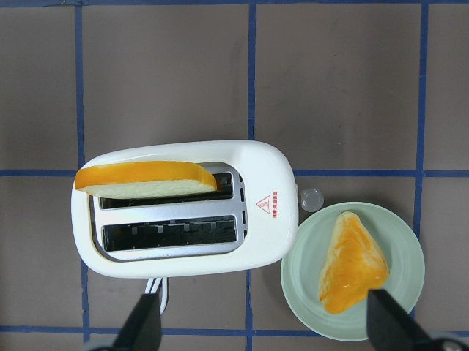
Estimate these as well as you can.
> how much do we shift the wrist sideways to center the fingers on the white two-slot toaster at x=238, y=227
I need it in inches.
0.4 inches to the left.
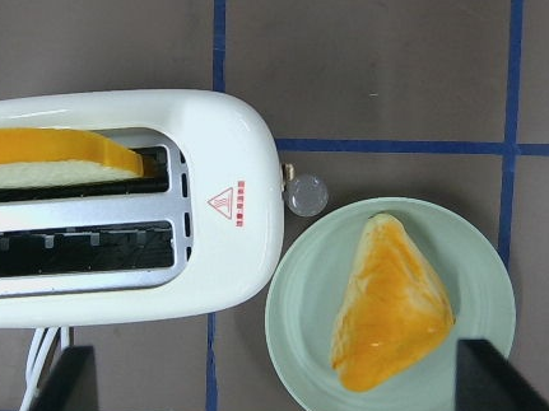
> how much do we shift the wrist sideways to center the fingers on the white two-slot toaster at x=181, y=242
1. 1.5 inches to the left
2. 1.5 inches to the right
1.
